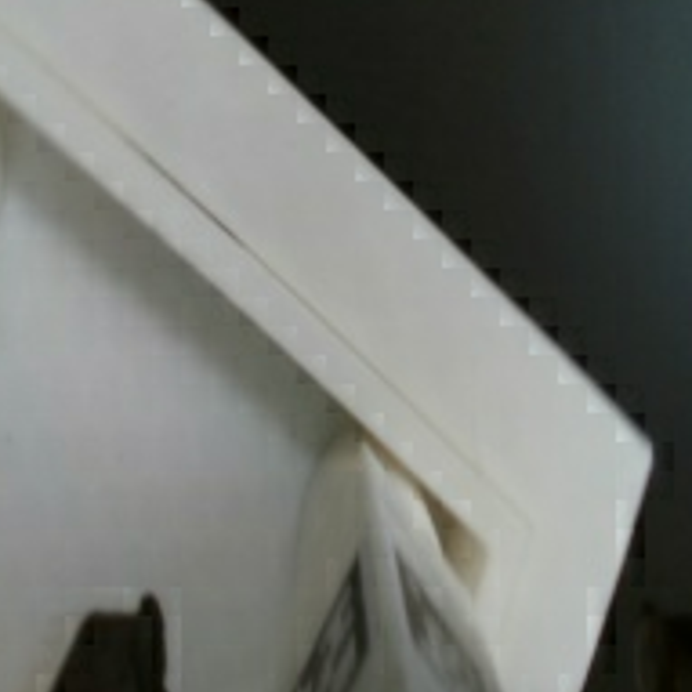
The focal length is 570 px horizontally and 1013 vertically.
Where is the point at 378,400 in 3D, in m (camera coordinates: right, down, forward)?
(0.007, 0.006, 0.117)

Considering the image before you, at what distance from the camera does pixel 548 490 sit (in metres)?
0.120

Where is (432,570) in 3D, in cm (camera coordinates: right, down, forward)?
(1.7, 2.4, 10.9)

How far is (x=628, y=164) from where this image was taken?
14.6cm

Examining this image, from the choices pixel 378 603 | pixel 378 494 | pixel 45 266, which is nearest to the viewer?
pixel 378 603

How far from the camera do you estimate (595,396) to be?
0.394 feet

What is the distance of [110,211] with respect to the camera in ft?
0.452

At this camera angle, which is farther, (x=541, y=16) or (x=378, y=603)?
(x=541, y=16)

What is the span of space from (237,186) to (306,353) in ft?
0.075

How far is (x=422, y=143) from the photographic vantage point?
0.466ft

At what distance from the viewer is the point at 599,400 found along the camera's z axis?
0.120 metres

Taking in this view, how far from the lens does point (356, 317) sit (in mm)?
116

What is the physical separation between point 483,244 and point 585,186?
2.7cm

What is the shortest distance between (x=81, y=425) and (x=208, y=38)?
66 millimetres

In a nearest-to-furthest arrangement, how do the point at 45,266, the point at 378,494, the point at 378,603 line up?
the point at 378,603, the point at 378,494, the point at 45,266

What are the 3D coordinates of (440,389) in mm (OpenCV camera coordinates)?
(19, 5, 118)

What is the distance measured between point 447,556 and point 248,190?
0.062 metres

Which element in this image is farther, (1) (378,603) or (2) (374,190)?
(2) (374,190)

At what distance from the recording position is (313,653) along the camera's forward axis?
0.094 metres

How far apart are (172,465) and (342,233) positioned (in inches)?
2.31

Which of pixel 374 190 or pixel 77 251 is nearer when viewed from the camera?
pixel 374 190

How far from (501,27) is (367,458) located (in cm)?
7.0

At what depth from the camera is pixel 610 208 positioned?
0.479 ft
